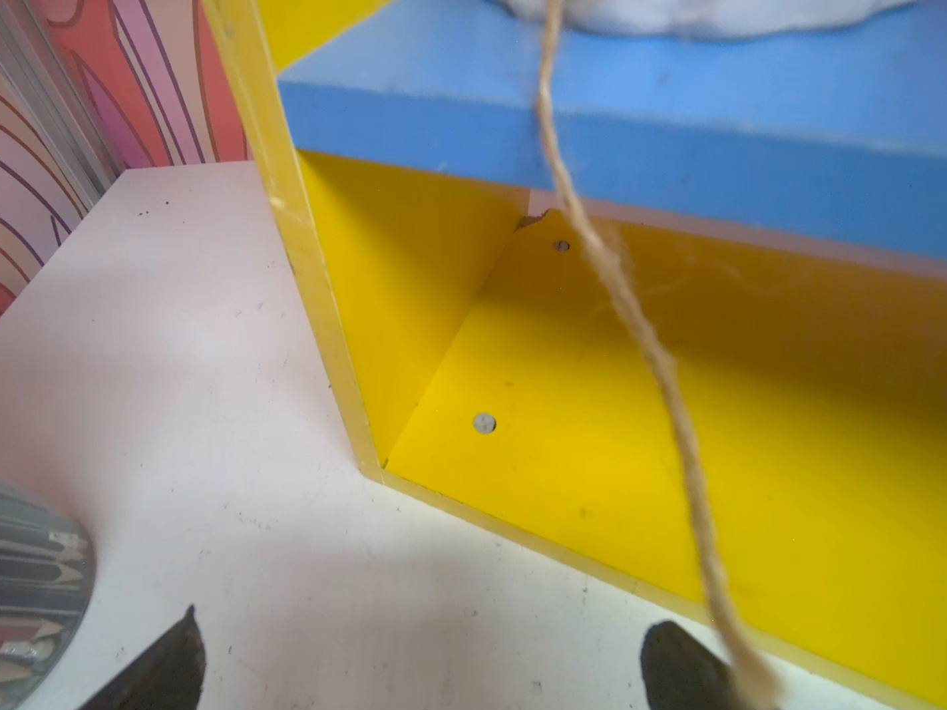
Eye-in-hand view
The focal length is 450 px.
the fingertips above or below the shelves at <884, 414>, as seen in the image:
below
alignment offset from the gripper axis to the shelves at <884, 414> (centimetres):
right by 18.4, up by 0.1
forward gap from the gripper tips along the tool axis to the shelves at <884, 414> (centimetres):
9.1
